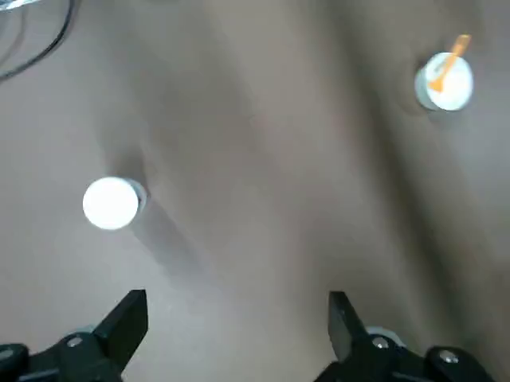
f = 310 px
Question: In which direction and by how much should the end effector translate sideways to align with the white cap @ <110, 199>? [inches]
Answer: Around 6 in to the left.

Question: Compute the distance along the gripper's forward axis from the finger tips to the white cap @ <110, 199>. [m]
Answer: Close to 0.19 m.

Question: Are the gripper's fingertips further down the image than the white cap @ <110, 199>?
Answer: Yes.

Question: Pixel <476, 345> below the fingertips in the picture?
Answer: Yes.

